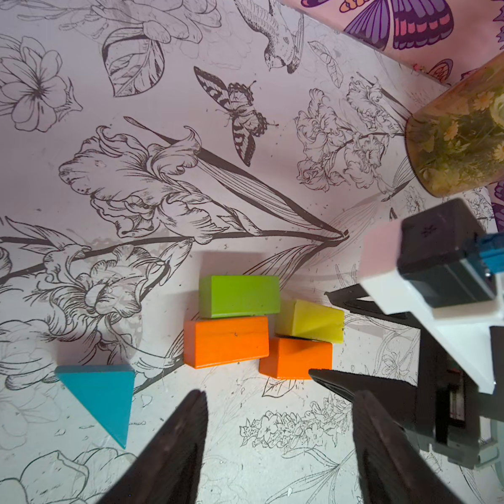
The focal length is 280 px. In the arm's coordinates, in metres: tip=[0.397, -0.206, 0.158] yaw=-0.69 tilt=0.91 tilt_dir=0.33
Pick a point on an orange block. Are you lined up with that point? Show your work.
Orange block: pixel (221, 340)
Spot straight below the gripper: (174, 365)
Offset right in the picture ~ 0.024 m
Offset up in the picture ~ 0.018 m
Picture right, in the arm's axes = (cos(yaw), sin(yaw)) = (cos(-0.69), sin(-0.69)) = (0.771, -0.637)
Picture up, in the arm's axes = (-sin(yaw), cos(yaw)) = (0.637, 0.771)
Move = offset right * picture right + offset up * picture up = 0.024 * (0.771, -0.637) + 0.018 * (0.637, 0.771) = (0.030, -0.001) m
Target = tip + move = (0.397, -0.206) + (0.030, -0.001) = (0.427, -0.207) m
Length of the move = sqrt(0.030**2 + (-0.001)**2) = 0.030 m
Lined up (within 0.02 m)? 0.030 >= 0.02, so no
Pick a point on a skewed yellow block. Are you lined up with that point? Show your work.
Skewed yellow block: pixel (308, 321)
Spot straight below the gripper: (174, 365)
Offset right in the picture ~ 0.105 m
Offset up in the picture ~ 0.032 m
Picture right, in the arm's axes = (cos(yaw), sin(yaw)) = (cos(-0.69), sin(-0.69)) = (0.771, -0.637)
Picture up, in the arm's axes = (-sin(yaw), cos(yaw)) = (0.637, 0.771)
Move = offset right * picture right + offset up * picture up = 0.105 * (0.771, -0.637) + 0.032 * (0.637, 0.771) = (0.101, -0.042) m
Target = tip + move = (0.397, -0.206) + (0.101, -0.042) = (0.498, -0.248) m
Length of the move = sqrt(0.101**2 + (-0.042)**2) = 0.109 m
Lined up (within 0.02 m)? 0.109 >= 0.02, so no
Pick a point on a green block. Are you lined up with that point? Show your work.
Green block: pixel (244, 295)
Spot straight below the gripper: (174, 365)
Offset right in the picture ~ 0.041 m
Offset up in the picture ~ 0.049 m
Picture right, in the arm's axes = (cos(yaw), sin(yaw)) = (cos(-0.69), sin(-0.69)) = (0.771, -0.637)
Picture up, in the arm's axes = (-sin(yaw), cos(yaw)) = (0.637, 0.771)
Move = offset right * picture right + offset up * picture up = 0.041 * (0.771, -0.637) + 0.049 * (0.637, 0.771) = (0.063, 0.012) m
Target = tip + move = (0.397, -0.206) + (0.063, 0.012) = (0.460, -0.194) m
Length of the move = sqrt(0.063**2 + 0.012**2) = 0.064 m
Lined up (within 0.02 m)? 0.064 >= 0.02, so no
